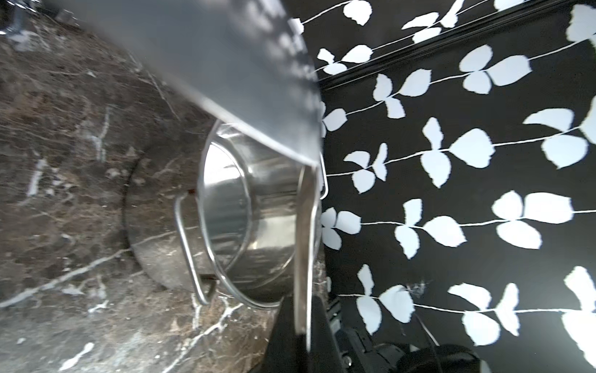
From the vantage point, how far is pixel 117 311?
0.317 m

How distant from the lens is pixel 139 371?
333 mm

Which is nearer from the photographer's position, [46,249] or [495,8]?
[46,249]

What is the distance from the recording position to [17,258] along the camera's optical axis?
0.819 ft

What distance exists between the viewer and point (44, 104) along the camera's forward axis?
27.2 centimetres

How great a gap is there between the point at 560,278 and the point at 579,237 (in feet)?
0.330

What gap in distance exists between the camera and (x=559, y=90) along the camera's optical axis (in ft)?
1.942

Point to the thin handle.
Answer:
[304,239]

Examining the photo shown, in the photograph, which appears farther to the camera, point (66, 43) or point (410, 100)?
point (410, 100)

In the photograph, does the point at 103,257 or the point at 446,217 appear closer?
the point at 103,257

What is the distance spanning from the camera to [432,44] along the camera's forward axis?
2.395 ft

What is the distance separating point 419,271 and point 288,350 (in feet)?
2.636

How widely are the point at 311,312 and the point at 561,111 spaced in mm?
856

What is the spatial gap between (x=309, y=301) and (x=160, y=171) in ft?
0.952

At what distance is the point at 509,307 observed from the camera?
2.100ft

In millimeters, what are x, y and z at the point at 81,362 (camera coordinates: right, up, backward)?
(-238, -180, -286)

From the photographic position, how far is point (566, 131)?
1.920 feet

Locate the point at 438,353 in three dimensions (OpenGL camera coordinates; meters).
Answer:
(0.134, -0.148, -0.242)
